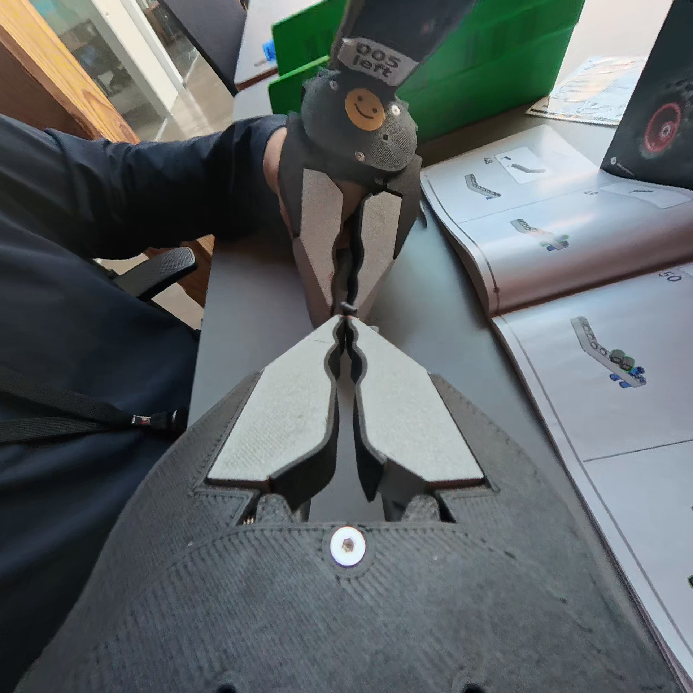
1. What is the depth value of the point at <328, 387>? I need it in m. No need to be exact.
Estimated at 0.09 m.
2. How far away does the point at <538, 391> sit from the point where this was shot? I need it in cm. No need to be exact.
Maybe 16 cm.
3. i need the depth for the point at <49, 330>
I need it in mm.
Depth: 232 mm.
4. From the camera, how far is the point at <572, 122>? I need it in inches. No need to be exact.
Estimated at 11 in.
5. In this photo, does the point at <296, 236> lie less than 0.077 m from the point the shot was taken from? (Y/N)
N
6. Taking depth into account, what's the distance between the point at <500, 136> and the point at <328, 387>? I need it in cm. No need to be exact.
~34 cm
